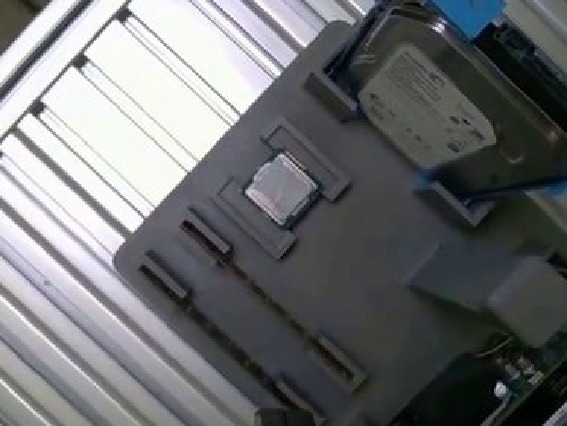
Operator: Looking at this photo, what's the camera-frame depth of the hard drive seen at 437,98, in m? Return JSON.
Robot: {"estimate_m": 0.275}
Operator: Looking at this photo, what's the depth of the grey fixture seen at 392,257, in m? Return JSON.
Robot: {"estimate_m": 0.372}
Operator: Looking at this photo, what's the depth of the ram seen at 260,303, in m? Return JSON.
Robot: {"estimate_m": 0.365}
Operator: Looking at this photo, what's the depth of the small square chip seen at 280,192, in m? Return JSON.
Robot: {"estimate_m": 0.356}
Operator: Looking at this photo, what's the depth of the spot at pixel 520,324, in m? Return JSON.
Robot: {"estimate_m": 0.238}
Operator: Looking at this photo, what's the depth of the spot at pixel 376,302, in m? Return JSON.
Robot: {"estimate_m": 0.371}
